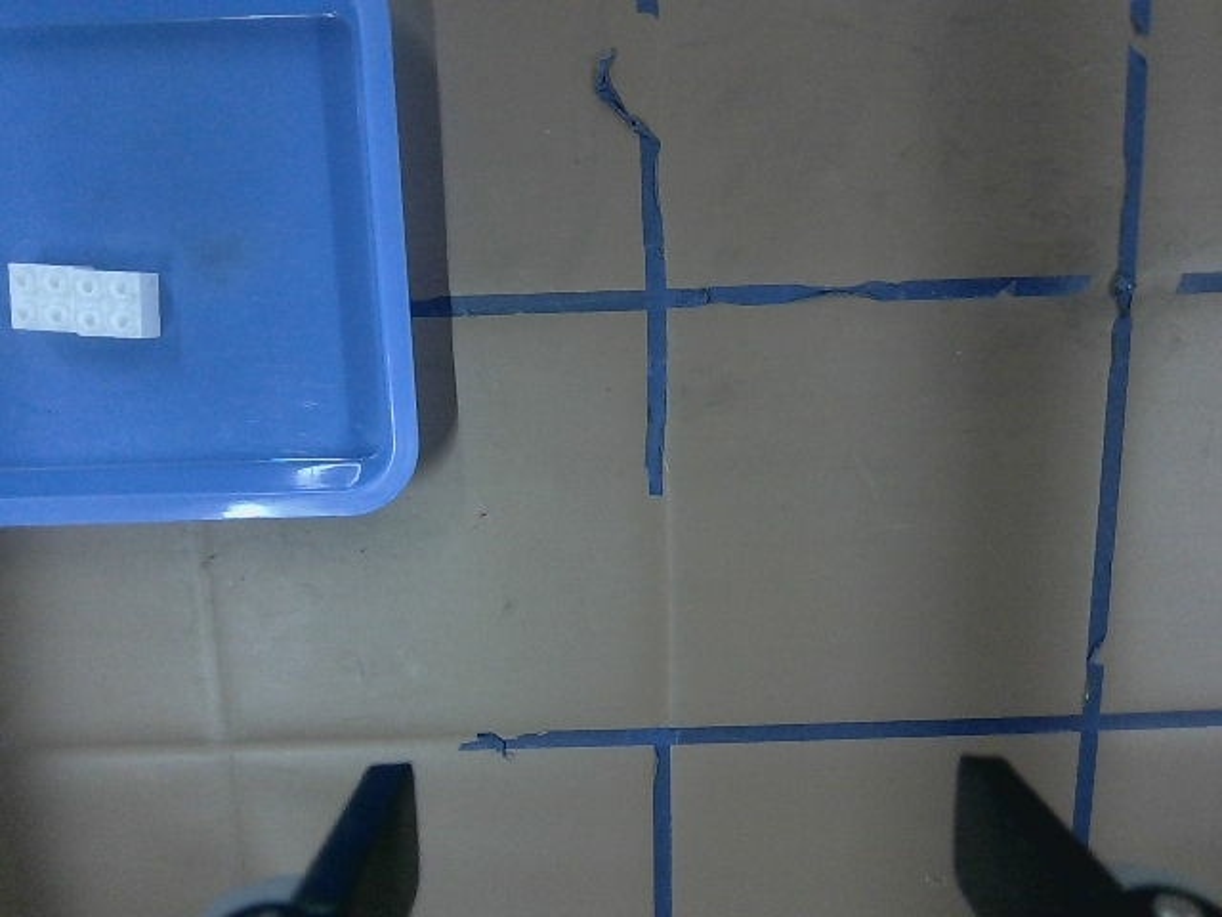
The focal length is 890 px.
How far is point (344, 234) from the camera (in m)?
0.443
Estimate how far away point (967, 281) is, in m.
0.449
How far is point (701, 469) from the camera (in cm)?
46.7
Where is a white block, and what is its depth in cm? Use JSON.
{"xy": [73, 300], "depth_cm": 43.0}
